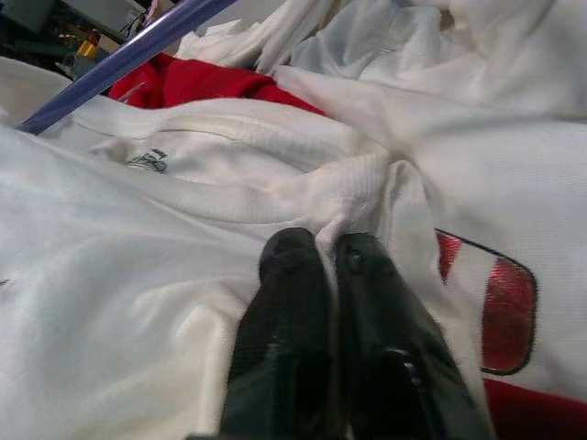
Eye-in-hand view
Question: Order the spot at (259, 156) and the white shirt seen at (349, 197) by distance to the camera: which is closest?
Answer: The white shirt seen at (349, 197).

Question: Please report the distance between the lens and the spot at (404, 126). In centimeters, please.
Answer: 11.1cm.

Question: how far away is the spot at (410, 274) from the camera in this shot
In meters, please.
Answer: 0.097m.

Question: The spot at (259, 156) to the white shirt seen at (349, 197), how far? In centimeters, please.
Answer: 4.0cm.

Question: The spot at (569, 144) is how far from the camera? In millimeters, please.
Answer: 87mm.

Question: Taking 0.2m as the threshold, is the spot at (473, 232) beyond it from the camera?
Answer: No.

